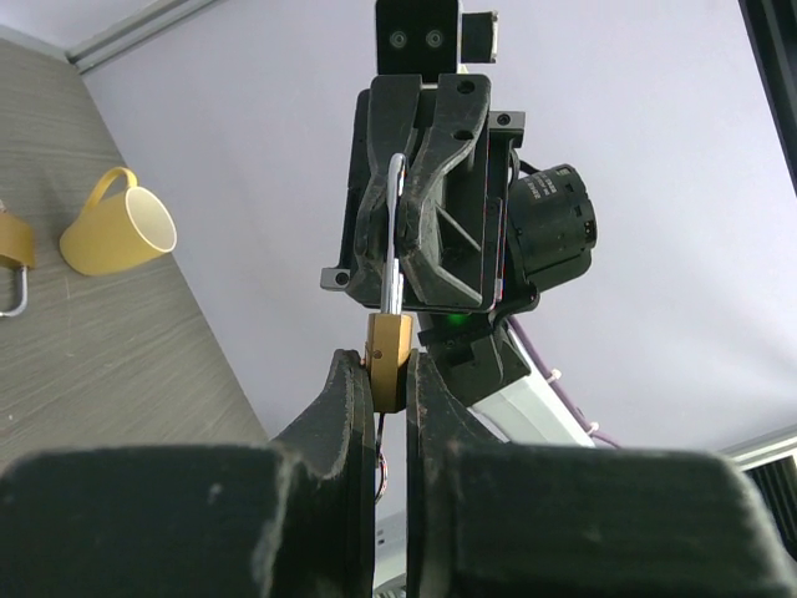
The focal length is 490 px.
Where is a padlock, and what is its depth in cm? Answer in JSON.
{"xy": [389, 345], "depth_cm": 13.3}
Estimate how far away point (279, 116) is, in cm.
76.4
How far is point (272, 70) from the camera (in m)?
0.751
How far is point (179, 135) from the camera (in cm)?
77.7
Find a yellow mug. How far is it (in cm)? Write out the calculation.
Pixel: (122, 231)
Edges: (77, 270), (154, 196)
Apparent span = √((154 - 77)² + (270 - 196)²) = 107 px
True span ≈ 12.0 cm
Depth = focal length · true span / apparent span = 490 · 12.0 / 107 = 55.0 cm
